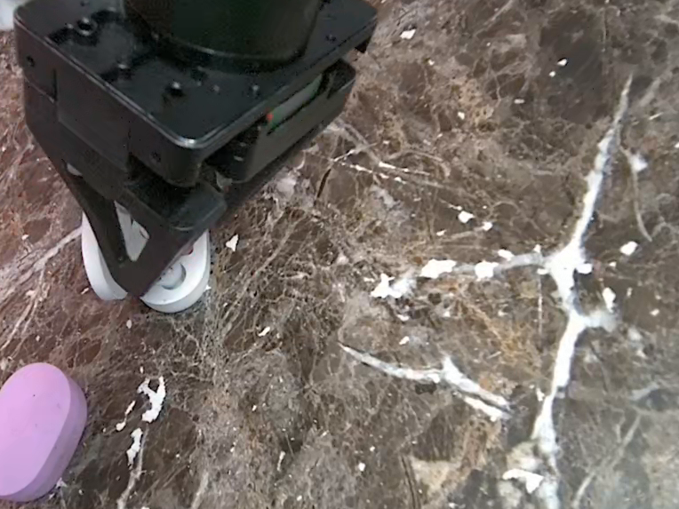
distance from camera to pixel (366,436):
10.1 inches.
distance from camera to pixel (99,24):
6.4 inches.
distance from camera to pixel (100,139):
6.4 inches.
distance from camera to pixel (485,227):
11.8 inches.
